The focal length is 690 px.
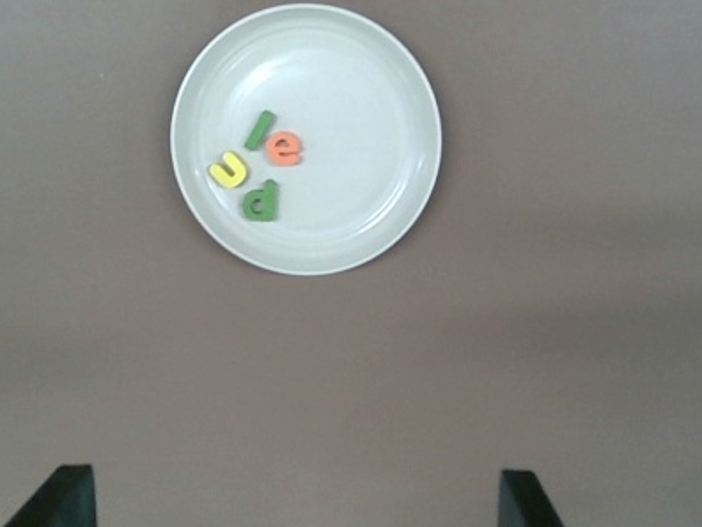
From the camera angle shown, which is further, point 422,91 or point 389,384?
point 389,384

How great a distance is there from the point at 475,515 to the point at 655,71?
1.302ft

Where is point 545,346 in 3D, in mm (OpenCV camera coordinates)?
(160, 68, 568)

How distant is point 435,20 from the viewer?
499 millimetres

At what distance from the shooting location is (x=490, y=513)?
23.98 inches

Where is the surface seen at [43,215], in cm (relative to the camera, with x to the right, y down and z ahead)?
(-24.3, -3.8, 53.8)

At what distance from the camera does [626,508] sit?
60.8 cm

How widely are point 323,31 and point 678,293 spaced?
13.78 inches

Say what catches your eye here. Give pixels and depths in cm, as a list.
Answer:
- beige plate (362, 82): 50.6 cm

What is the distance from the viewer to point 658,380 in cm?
57.5

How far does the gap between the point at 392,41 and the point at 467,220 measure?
5.92 inches

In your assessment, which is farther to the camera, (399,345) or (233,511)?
(233,511)

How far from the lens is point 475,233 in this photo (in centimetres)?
54.2

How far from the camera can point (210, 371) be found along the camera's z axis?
1.884 feet

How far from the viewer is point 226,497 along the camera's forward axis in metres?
0.606

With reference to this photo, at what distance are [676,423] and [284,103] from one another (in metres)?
0.421

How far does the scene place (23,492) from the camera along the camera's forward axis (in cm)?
60.5

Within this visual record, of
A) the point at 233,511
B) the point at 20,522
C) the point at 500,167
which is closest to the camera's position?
the point at 20,522
